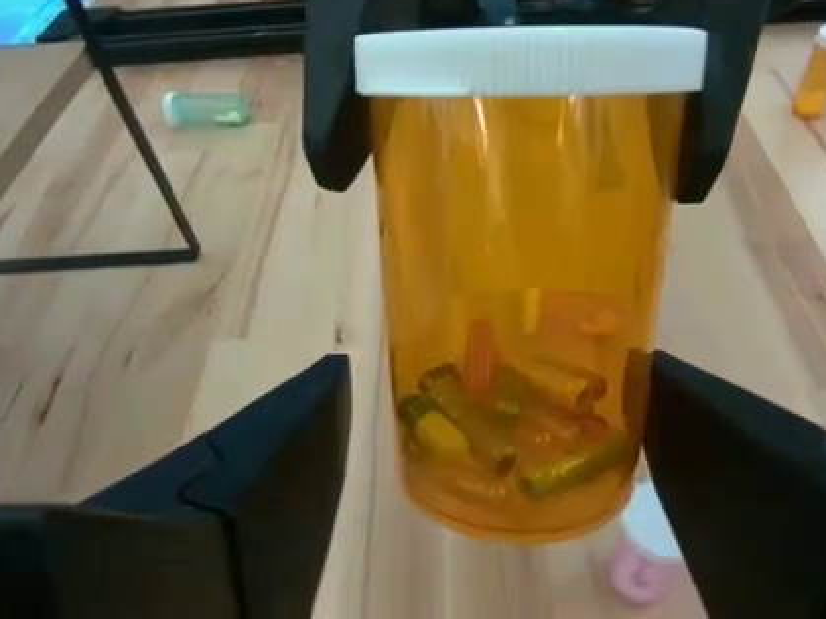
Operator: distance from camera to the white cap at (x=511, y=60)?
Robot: roughly 7.3 cm
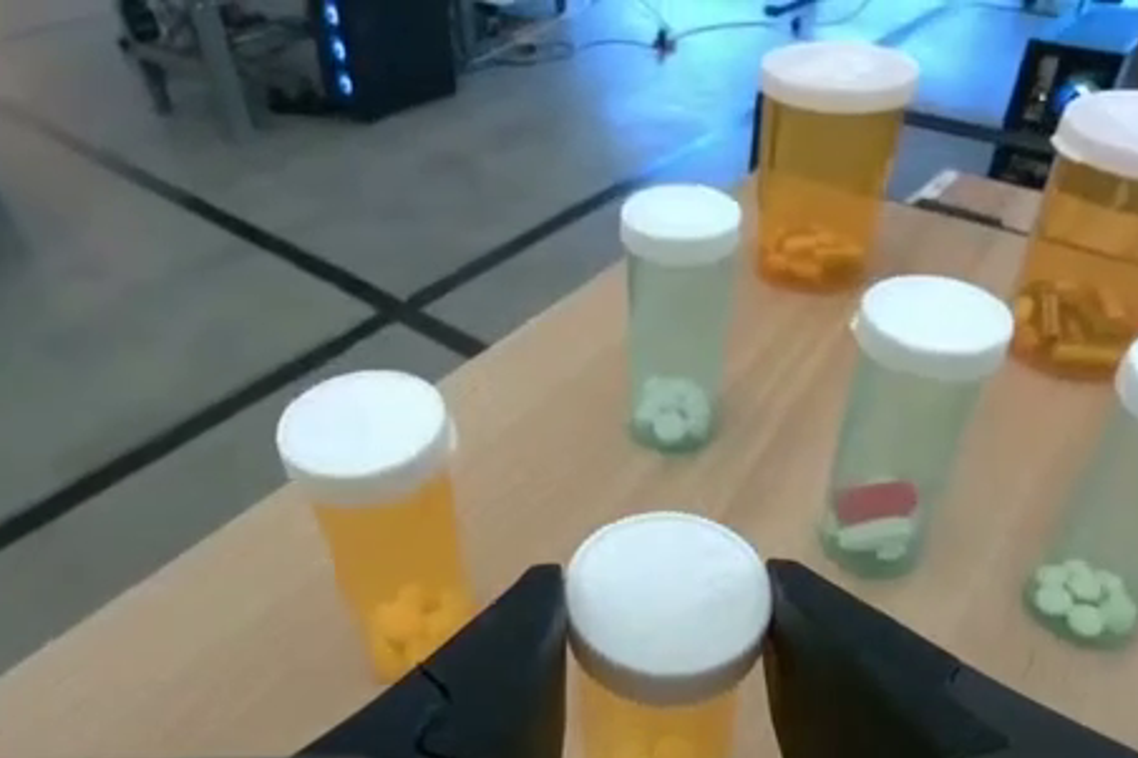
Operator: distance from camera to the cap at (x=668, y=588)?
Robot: roughly 8.9 cm
